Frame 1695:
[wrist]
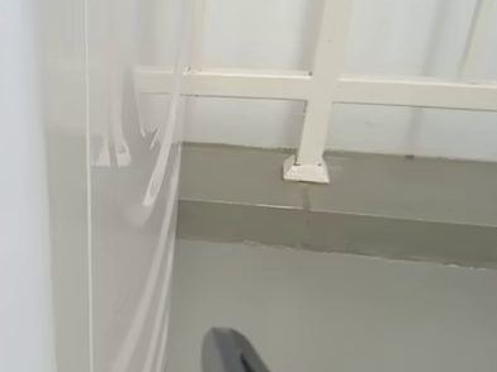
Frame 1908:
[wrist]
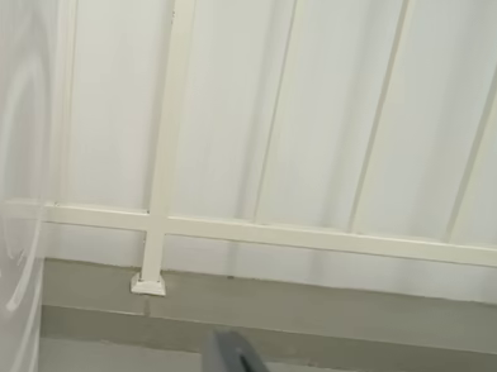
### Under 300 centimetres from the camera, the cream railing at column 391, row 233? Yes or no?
yes

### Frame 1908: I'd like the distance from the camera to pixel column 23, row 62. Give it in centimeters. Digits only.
53.5

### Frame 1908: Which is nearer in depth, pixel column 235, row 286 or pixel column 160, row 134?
pixel column 160, row 134

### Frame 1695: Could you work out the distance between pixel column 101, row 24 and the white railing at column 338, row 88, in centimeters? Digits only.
94.7

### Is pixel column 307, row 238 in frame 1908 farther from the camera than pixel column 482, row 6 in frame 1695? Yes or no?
yes

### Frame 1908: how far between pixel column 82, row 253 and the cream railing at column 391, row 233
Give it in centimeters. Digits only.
69.7

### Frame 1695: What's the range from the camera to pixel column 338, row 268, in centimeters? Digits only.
108.9

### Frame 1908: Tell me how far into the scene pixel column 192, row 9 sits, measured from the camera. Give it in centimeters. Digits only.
122.9

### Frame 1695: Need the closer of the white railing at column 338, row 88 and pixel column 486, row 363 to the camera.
pixel column 486, row 363

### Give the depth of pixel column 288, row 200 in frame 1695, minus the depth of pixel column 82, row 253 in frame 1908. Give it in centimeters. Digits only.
-32.8

